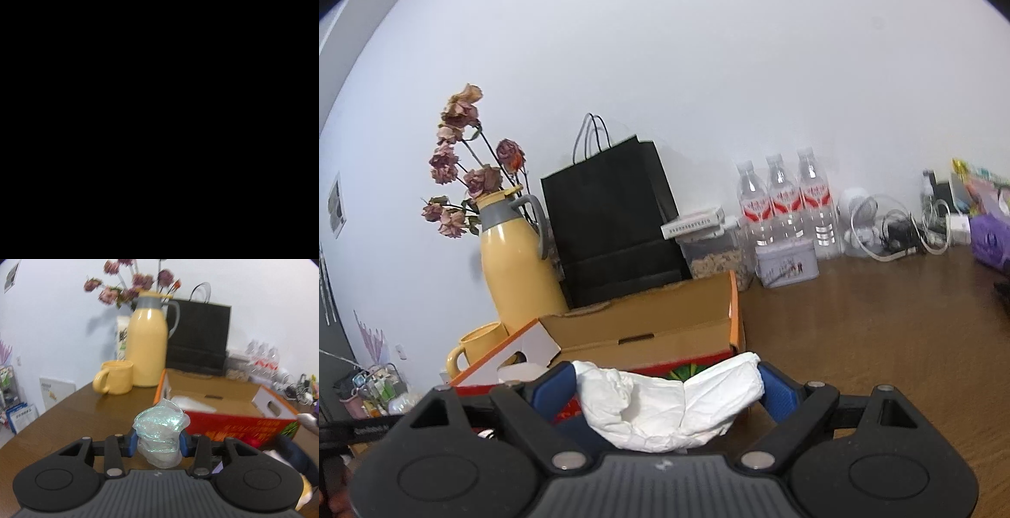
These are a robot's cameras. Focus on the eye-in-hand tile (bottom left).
distance from camera to the brown wood-grain table at (79, 414)?
I'd estimate 29.9 cm.
distance from camera to point (78, 383)?
I'd estimate 85.2 cm.
distance from camera to point (237, 394)?
I'd estimate 42.9 cm.
distance from camera to point (145, 392)?
I'd estimate 44.3 cm.
distance from camera to point (283, 357)?
I'd estimate 56.4 cm.
distance from camera to point (133, 333)?
I'd estimate 42.8 cm.
Point (105, 340) or point (123, 355), farther from camera?
Point (105, 340), it's more distant.
Tell me how far it is between the brown wood-grain table at (79, 414) and point (237, 394).
roughly 45.3 cm
